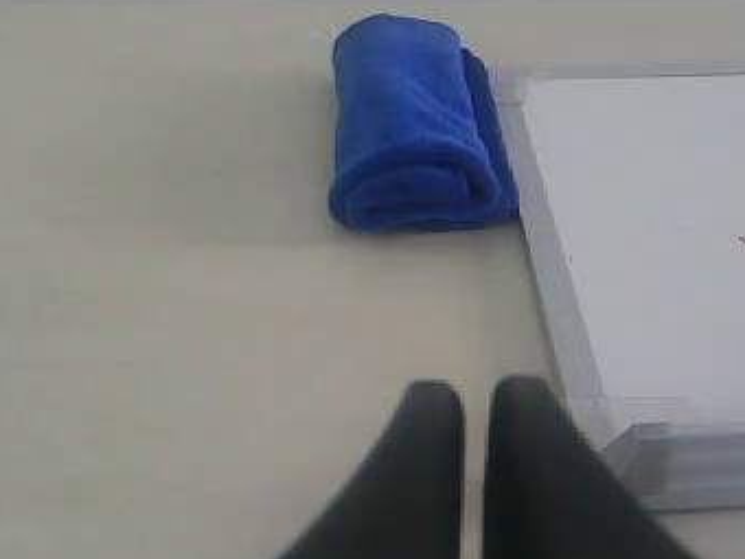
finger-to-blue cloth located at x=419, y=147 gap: 33.0 centimetres
